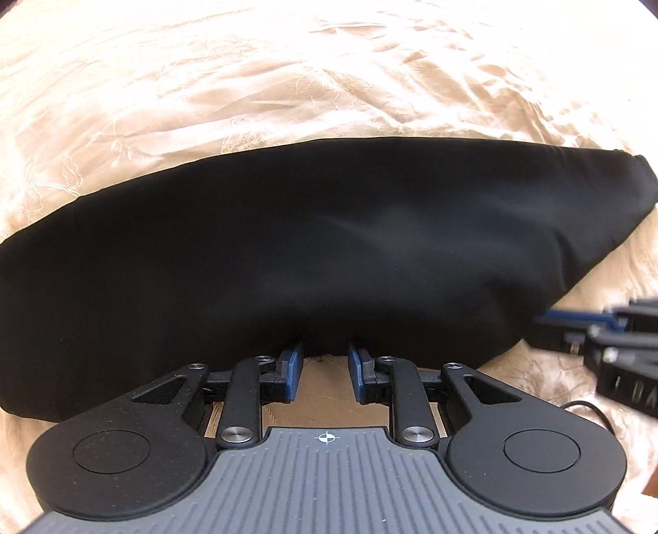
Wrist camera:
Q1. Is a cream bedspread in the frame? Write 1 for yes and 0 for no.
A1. 1

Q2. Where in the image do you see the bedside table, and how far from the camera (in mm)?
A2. I don't see a bedside table.

